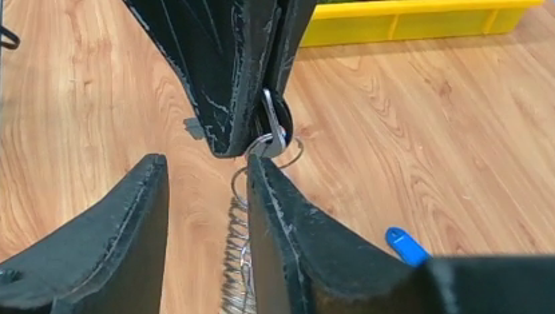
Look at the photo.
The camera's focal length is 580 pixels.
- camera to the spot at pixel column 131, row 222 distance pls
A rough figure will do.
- 10 cm
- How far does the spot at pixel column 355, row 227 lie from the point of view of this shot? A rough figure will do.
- 51 cm
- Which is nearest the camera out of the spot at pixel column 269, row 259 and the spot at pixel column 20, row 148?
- the spot at pixel column 269, row 259
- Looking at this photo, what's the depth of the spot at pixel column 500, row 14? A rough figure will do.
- 68 cm
